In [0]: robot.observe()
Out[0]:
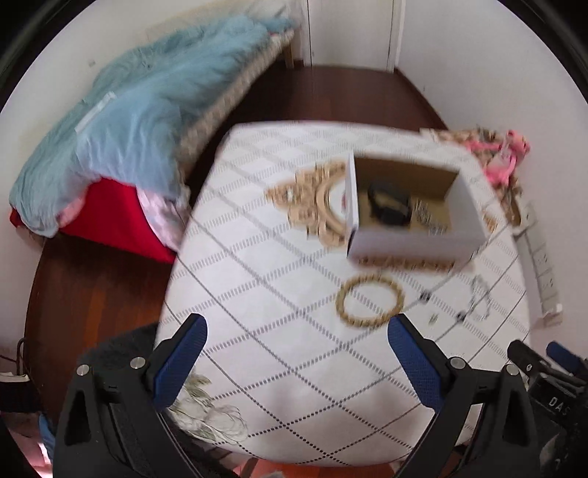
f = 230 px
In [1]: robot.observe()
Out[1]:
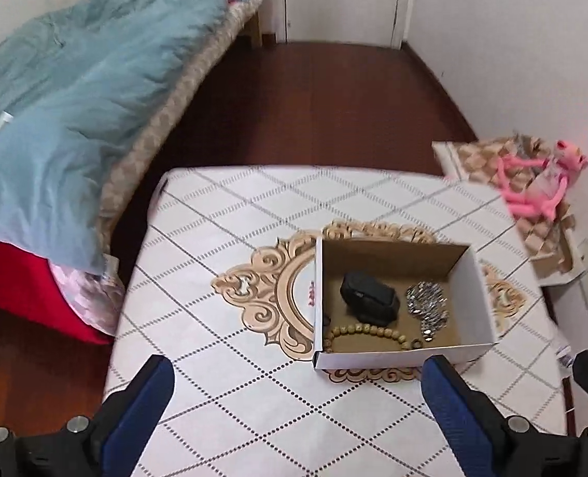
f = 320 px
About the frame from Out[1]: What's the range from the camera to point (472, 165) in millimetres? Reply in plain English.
The camera sees point (472, 165) at a depth of 835 mm.
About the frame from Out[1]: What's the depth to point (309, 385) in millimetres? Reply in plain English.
The camera's distance to point (309, 385) comes out to 301 mm.
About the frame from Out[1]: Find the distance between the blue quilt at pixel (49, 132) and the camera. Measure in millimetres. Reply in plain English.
The photo places the blue quilt at pixel (49, 132) at a depth of 350 mm.
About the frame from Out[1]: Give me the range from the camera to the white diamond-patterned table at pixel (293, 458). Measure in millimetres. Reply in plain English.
The photo places the white diamond-patterned table at pixel (293, 458) at a depth of 255 mm.
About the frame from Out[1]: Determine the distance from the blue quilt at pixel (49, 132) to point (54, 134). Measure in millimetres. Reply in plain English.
The distance of the blue quilt at pixel (49, 132) from point (54, 134) is about 12 mm.
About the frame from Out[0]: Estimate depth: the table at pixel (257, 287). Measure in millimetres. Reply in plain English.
From the lens, the table at pixel (257, 287) is about 271 mm away.
